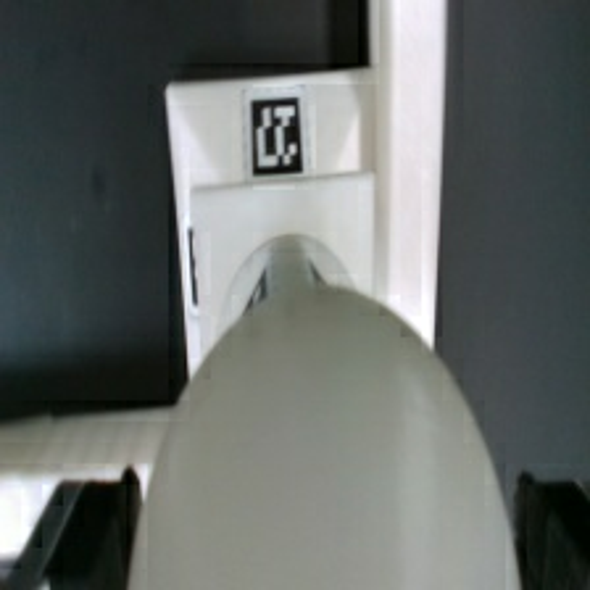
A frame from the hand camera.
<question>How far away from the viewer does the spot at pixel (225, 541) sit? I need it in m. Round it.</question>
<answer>0.06 metres</answer>
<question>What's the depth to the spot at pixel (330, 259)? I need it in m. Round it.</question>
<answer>0.13 metres</answer>
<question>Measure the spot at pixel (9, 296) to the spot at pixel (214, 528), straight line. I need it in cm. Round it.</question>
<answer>17 centimetres</answer>
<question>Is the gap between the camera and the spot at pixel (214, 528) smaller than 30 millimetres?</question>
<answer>no</answer>
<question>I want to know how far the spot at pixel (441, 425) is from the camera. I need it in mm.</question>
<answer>66 millimetres</answer>
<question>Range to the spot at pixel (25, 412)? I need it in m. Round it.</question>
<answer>0.20 metres</answer>
